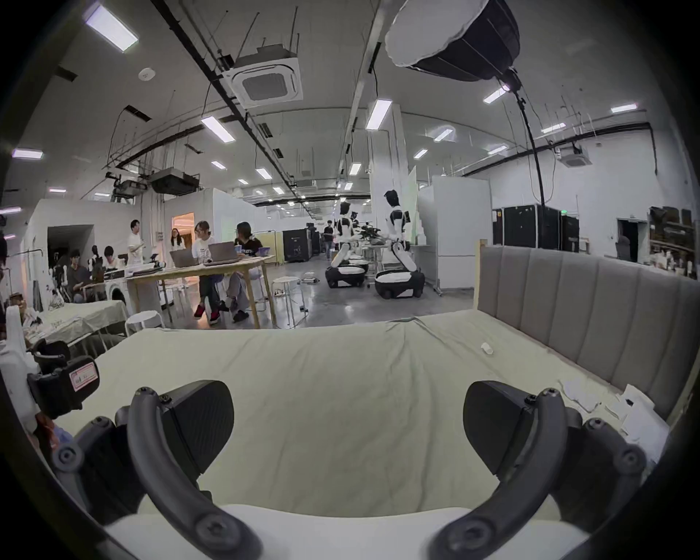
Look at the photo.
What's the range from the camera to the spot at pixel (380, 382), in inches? 20.9in
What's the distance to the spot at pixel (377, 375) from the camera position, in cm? 56.5cm
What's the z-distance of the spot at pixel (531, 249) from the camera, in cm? 61.0cm
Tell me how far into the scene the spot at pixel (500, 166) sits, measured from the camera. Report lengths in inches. 208.0in
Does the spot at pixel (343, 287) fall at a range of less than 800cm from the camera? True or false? true
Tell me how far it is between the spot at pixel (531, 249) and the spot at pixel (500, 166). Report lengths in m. 7.593m
